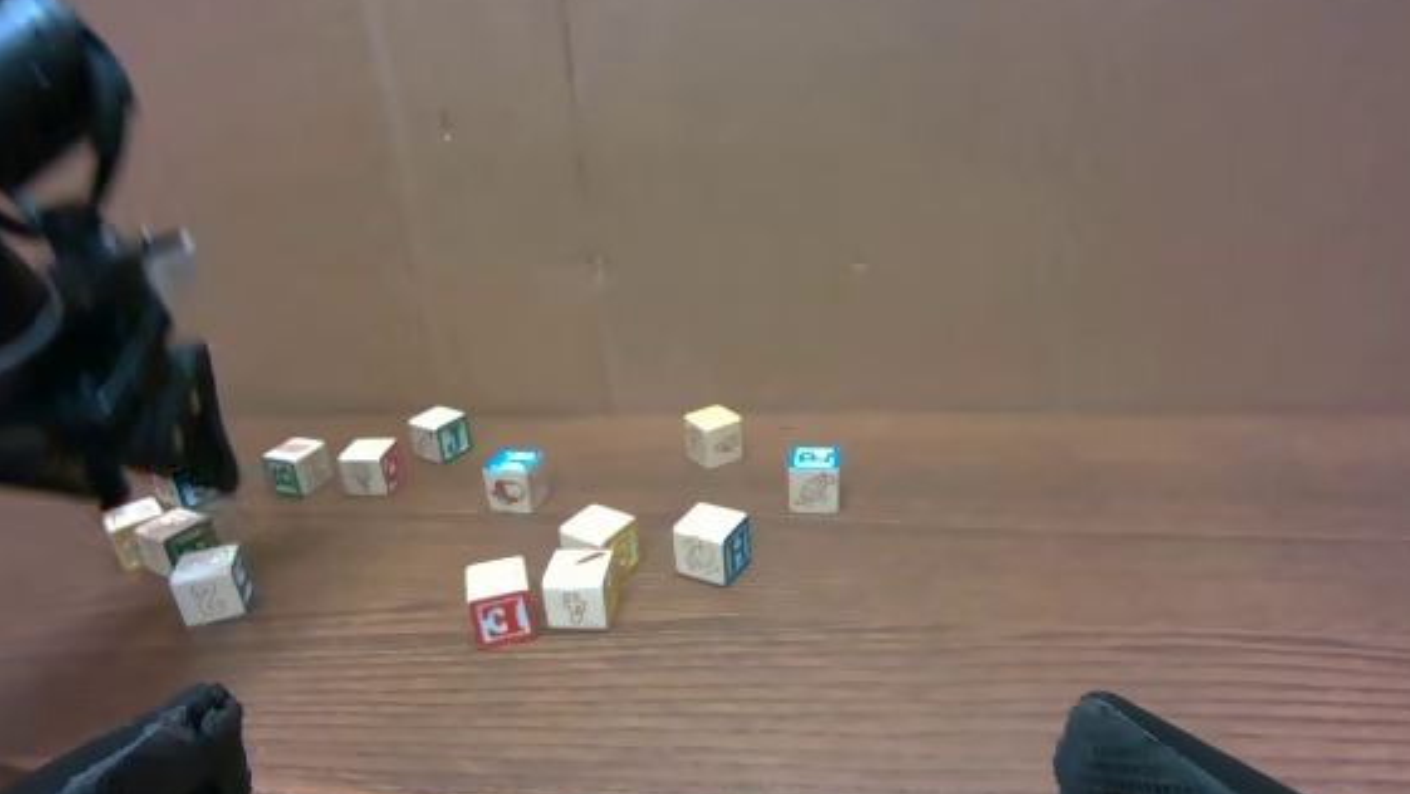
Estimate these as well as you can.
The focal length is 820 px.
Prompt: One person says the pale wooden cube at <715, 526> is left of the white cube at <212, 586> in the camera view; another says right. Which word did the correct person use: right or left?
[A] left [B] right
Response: B

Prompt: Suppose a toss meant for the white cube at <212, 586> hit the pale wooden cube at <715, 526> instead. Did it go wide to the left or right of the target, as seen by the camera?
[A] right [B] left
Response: A

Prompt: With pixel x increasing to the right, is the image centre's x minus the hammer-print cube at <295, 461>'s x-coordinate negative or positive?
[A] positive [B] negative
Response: A

